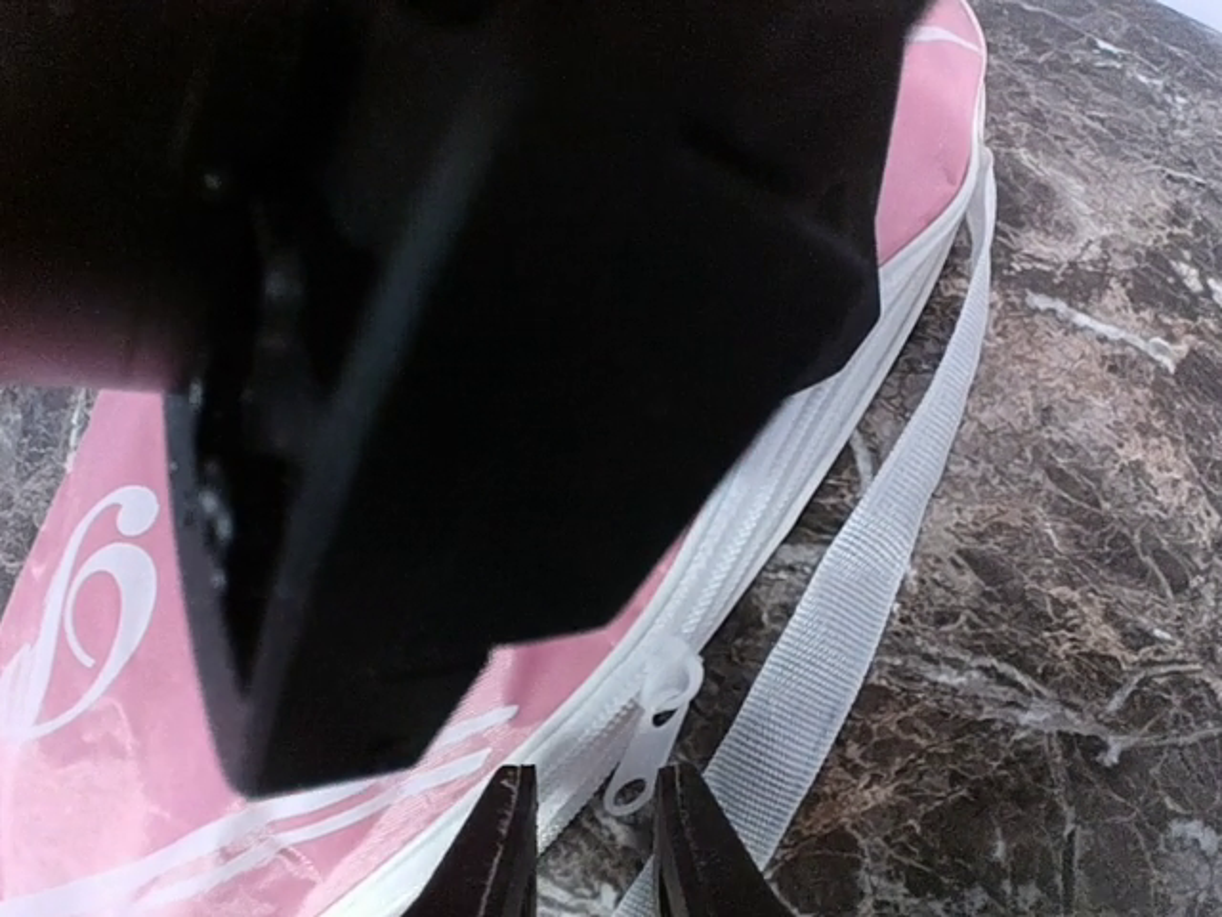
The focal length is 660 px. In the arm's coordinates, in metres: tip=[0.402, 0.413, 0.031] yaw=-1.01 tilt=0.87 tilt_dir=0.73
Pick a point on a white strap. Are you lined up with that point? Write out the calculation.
White strap: pixel (766, 765)
Going straight down, the gripper lands at: (614, 783)
Offset right in the picture ≈ 0.027 m
Offset up in the picture ≈ 0.003 m
Picture right, in the arm's axes = (cos(yaw), sin(yaw)) = (cos(-1.01), sin(-1.01)) = (0.532, -0.847)
Picture up, in the arm's axes = (-sin(yaw), cos(yaw)) = (0.847, 0.532)
Move = offset right * picture right + offset up * picture up = 0.027 * (0.532, -0.847) + 0.003 * (0.847, 0.532) = (0.017, -0.021) m
Target = tip + move = (0.402, 0.413) + (0.017, -0.021) = (0.419, 0.392) m
Distance to move = sqrt(0.017^2 + (-0.021)^2) = 0.027 m
Lined up (within 0.02 m)? 0.027 >= 0.02, so no
